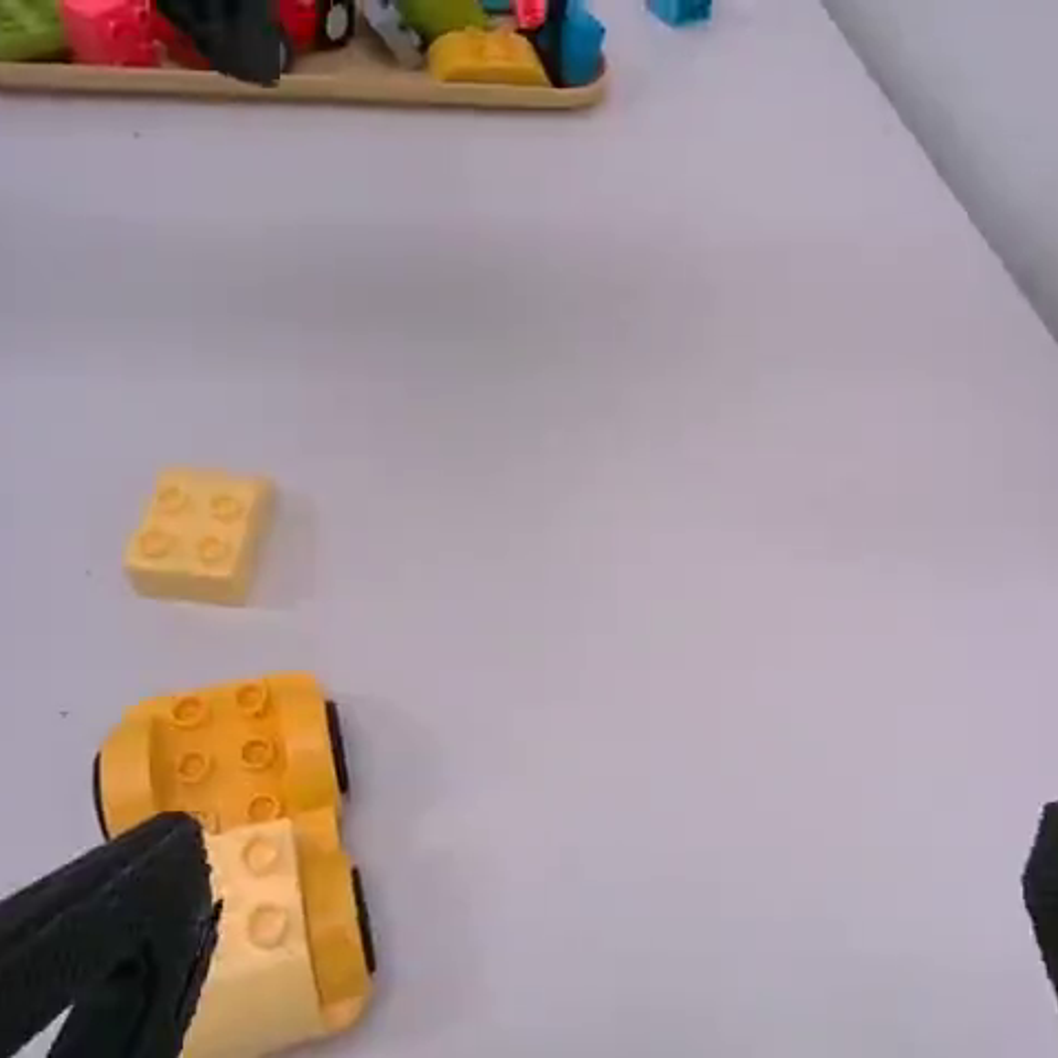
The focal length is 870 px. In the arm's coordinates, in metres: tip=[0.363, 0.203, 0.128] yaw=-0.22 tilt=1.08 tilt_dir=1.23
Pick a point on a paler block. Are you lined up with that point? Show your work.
Paler block: pixel (252, 951)
Where the gripper would land if lowered straight down: (496, 1024)
Error right in the picture ≈ -0.058 m
Error up in the picture ≈ 0.009 m
Picture right, in the arm's axes = (cos(yaw), sin(yaw)) = (cos(-0.22), sin(-0.22)) = (0.976, -0.218)
Picture up, in the arm's axes = (-sin(yaw), cos(yaw)) = (0.218, 0.976)
Move = error right * picture right + error up * picture up = -0.058 * (0.976, -0.218) + 0.009 * (0.218, 0.976) = (-0.055, 0.021) m
Goal = tip + move = (0.363, 0.203) + (-0.055, 0.021) = (0.308, 0.224) m
Distance to move = sqrt((-0.055)^2 + 0.021^2) = 0.059 m
Lined up (within 0.02 m)? 0.059 >= 0.02, so no
